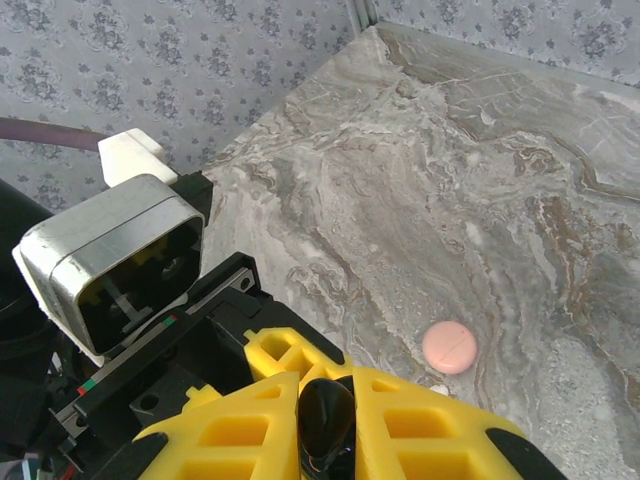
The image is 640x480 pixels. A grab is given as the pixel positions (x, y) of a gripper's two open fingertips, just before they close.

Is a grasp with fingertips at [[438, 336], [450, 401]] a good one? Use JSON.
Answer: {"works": false, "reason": "finger_hits_object"}

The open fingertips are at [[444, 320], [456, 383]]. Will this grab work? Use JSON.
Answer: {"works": true}

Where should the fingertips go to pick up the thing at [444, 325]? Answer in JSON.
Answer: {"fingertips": [[414, 357], [486, 343]]}

